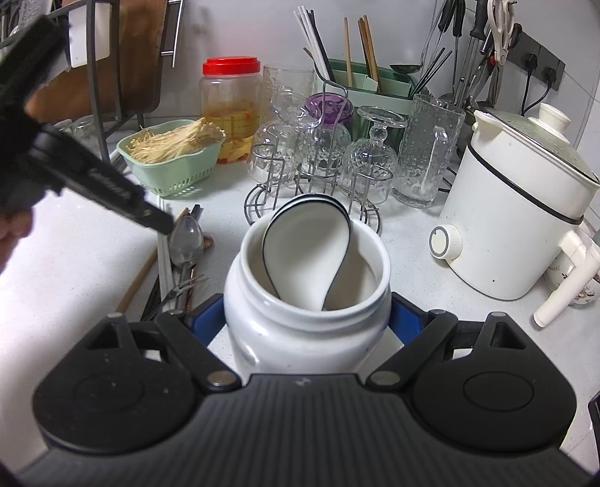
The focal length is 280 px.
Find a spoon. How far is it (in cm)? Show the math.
Location: (307, 235)
Opposite edges: (265, 231), (341, 263)
Size in pixels = sqrt((341 - 265)^2 + (263 - 231)^2) = 82 px
Physical size ≈ 3.7 cm
Depth = focal length * physical size / size in pixels = 280 * 3.7 / 82 = 12.6 cm
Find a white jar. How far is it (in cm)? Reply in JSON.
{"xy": [276, 337], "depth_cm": 9.0}
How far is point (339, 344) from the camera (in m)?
0.091
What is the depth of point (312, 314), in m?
0.087
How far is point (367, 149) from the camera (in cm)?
30.5
